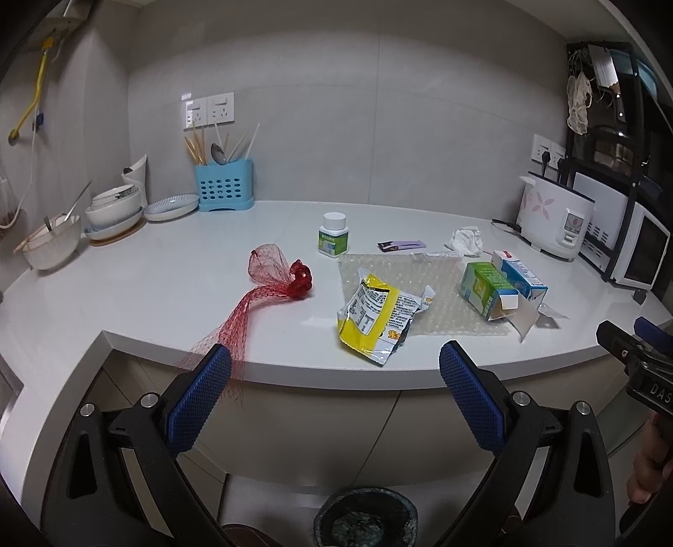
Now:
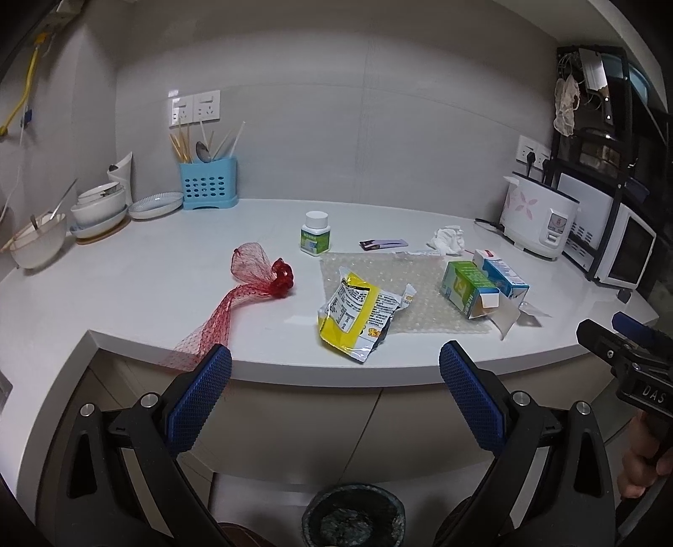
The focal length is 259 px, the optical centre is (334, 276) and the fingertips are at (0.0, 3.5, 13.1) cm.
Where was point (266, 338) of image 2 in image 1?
[284, 340]
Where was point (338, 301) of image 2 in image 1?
[358, 303]
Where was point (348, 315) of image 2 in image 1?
[368, 317]
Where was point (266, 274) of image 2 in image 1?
[284, 276]
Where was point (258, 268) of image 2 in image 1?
[276, 269]
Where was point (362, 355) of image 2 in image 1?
[382, 357]
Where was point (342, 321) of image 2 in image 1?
[361, 323]
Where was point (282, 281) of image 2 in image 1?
[300, 282]
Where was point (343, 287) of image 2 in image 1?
[363, 288]
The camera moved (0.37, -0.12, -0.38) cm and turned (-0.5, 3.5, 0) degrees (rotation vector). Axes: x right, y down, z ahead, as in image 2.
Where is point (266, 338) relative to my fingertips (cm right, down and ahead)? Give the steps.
Same point in image 1: (284, 340)
Lens distortion: small
Corrected for the turn = (284, 340) rotated by (0.5, -3.5, 0) degrees = (267, 338)
Shift in x = 267 − 266 = 1 px, too small to triangulate
Estimated depth ≈ 27.8 cm
Right of the camera ≈ -7.6 cm
Down from the camera ≈ 6.9 cm
From the fingertips = (right, down, depth) − fingertips = (-7.6, 6.9, 27.8) − (0.0, 3.5, 13.1) = (-7.6, 3.4, 14.7) cm
Is that point where the fingertips would close? no
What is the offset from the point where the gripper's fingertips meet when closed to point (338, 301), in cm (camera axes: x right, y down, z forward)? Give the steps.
Same point in image 1: (358, 303)
Lens distortion: small
Corrected for the turn = (358, 303) rotated by (0.5, -3.5, 0) degrees = (342, 301)
Shift in x = 342 − 338 = 4 px, too small to triangulate
Estimated depth ≈ 28.7 cm
Right of the camera = (x − centre x) × depth / focal length = (338 − 334) × 28.7 / 259 = 0.4 cm
Down from the camera = (y − centre y) × depth / focal length = (301 − 276) × 28.7 / 259 = 2.8 cm
From the fingertips = (right, down, depth) − fingertips = (0.4, 2.8, 28.7) − (0.0, 3.5, 13.1) = (0.4, -0.7, 15.6) cm
Is that point where the fingertips would close? no
